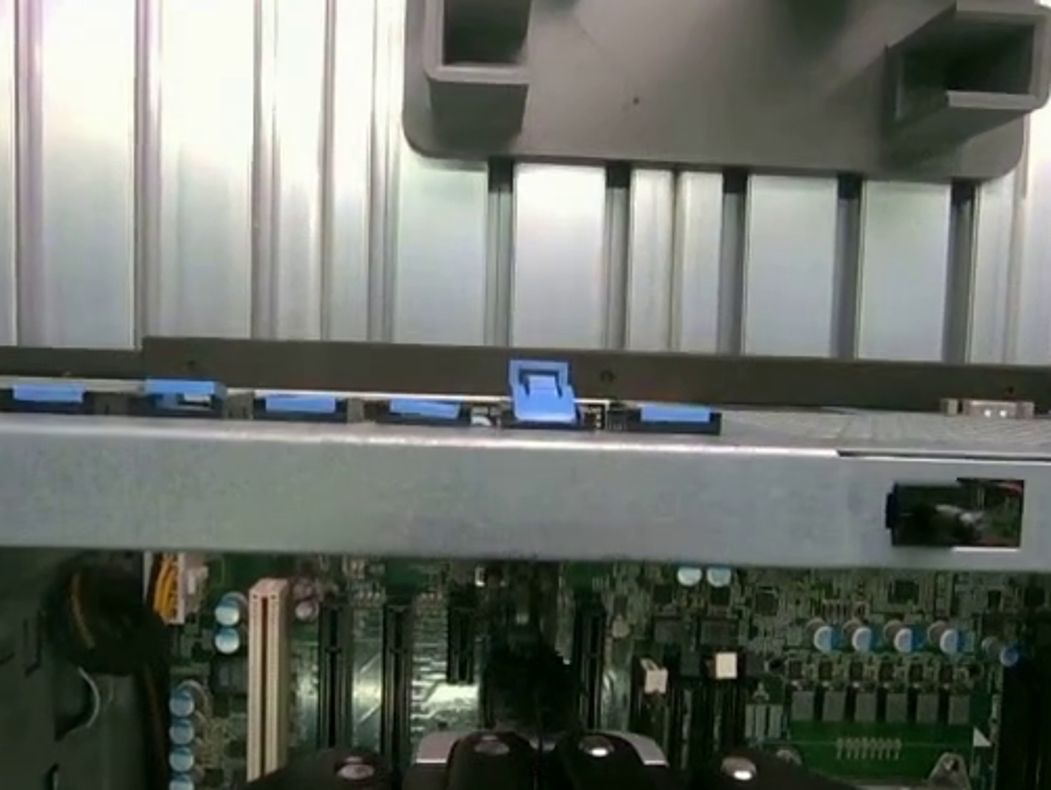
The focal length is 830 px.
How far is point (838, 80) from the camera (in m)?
0.27
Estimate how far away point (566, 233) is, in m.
0.28
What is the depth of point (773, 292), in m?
0.28
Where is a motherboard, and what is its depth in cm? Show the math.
Location: (861, 675)
Edge pixels: (171, 675), (999, 702)
Size in the image = sqrt((999 - 171)^2 + (702 - 675)^2) = 828 px
True size: about 27.4 cm
Distance = focal length * true size / size in the image = 830 * 27.4 / 828 = 27.5 cm
